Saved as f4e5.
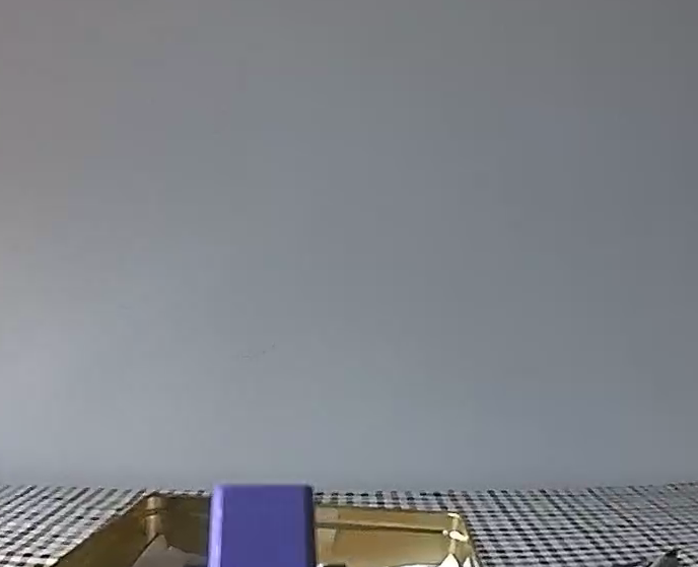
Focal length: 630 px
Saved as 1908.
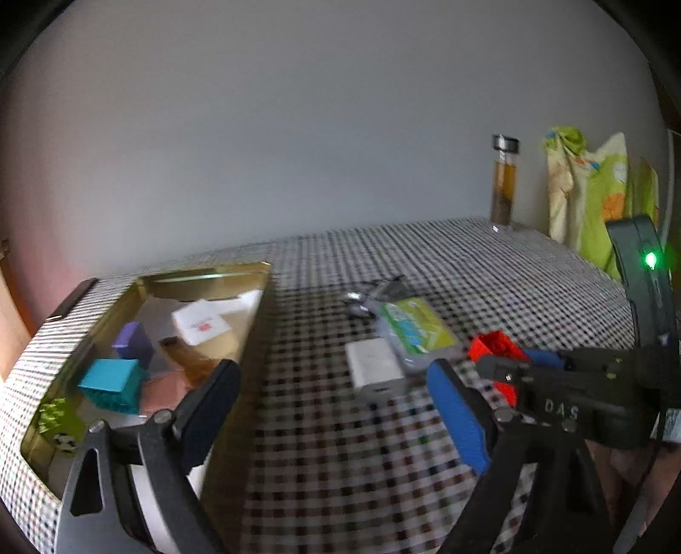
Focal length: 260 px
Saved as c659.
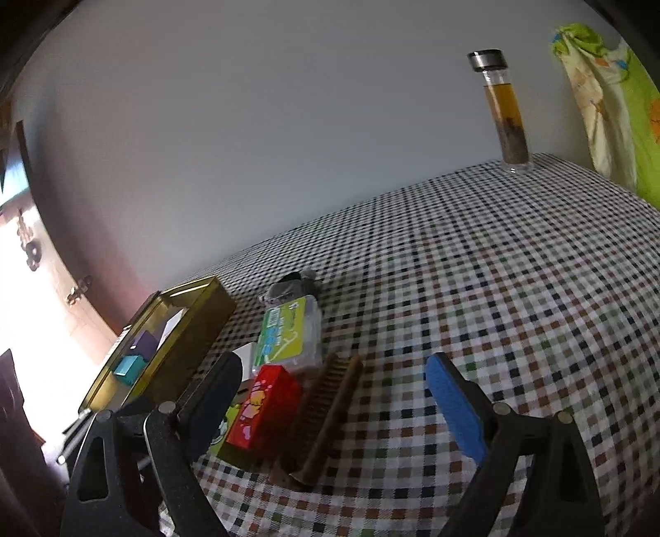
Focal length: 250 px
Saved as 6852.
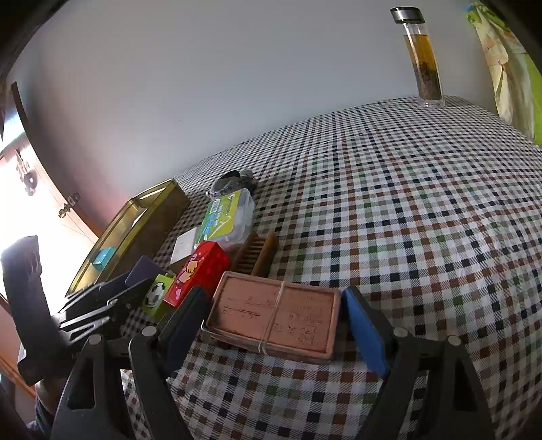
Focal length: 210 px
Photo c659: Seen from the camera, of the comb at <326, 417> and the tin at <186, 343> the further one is the tin.
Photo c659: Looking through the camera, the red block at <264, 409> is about 13.6 cm away.
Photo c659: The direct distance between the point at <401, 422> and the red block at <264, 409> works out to 8.1 cm.
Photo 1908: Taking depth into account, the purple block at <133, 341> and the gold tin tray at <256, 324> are 12.9 cm apart.
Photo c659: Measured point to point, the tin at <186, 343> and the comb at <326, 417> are 19.7 cm apart.
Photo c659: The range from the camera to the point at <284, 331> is 19.9 cm.
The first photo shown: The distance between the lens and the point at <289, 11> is 60.1 cm.
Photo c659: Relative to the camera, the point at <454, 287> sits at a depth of 19.2 cm.
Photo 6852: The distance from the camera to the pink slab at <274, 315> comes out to 10.4 cm.
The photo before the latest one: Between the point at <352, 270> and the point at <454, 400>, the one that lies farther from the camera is the point at <352, 270>.
